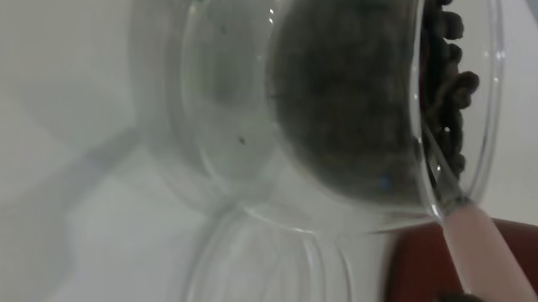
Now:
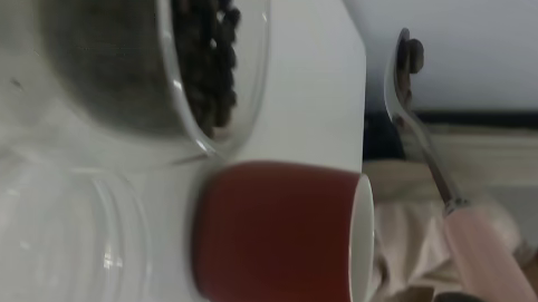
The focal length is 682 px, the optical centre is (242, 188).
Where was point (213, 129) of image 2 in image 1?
[441, 194]
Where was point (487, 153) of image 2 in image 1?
out of view
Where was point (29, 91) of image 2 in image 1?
[252, 150]
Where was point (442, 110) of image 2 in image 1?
out of view
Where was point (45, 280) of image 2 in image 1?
out of view
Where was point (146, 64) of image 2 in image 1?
[388, 131]
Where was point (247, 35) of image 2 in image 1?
[474, 94]
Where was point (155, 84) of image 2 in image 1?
[395, 151]
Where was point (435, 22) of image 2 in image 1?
out of view
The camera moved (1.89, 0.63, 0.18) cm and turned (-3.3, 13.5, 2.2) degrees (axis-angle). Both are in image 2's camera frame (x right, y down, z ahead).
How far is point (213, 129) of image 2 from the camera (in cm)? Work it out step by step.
Match in image 1: (441, 194)
Lens distortion: small
With the camera's turn undone = (441, 194) rotated by (3.3, -13.5, -2.2) degrees = (274, 151)
Parallax in x = 274 - 213 = 61 px
Pixels from centre = 274 - 242 = 32 px
Depth = (focal length · move right - pixels from centre · move ahead) / parallax = (682 · 1.89 - 32 · 0.18) / 61 = (1288.98 - 5.76) / 61 = 1283.22 / 61 = 21.0 cm
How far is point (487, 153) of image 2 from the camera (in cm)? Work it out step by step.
Match in image 1: out of view, so can't triangulate
Depth by eye ≈ 126.4 cm
